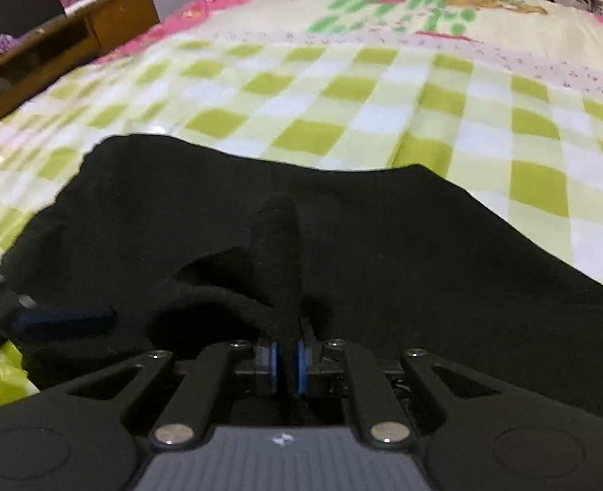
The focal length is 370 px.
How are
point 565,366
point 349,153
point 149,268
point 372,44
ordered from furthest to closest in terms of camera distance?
point 372,44 > point 349,153 > point 149,268 > point 565,366

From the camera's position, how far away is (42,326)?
13.9cm

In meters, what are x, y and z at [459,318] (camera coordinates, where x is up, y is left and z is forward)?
(-0.035, -0.076, 0.162)

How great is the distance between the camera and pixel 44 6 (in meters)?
1.085

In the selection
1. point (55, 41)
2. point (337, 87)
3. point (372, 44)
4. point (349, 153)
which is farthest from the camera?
point (55, 41)

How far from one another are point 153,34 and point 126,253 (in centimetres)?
96.4

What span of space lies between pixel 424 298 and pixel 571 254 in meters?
0.132

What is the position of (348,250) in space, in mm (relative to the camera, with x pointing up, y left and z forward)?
(-3, -28, 218)

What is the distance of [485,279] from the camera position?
0.192m

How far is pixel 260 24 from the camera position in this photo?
660 mm

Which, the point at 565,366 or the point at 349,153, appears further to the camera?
the point at 349,153

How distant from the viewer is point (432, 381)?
7.7 cm

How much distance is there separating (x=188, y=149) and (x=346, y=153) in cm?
13.9

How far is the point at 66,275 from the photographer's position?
0.232 meters

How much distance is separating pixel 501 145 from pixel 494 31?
0.400 metres

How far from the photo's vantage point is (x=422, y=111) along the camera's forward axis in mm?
346

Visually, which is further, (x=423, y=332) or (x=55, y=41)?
(x=55, y=41)

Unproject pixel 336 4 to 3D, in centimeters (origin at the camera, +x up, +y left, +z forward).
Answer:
(56.2, -9.0, 72.4)

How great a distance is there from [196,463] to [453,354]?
135 mm

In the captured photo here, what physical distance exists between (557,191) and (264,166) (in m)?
0.246

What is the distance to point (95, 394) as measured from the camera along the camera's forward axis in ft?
0.216

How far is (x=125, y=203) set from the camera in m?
0.273
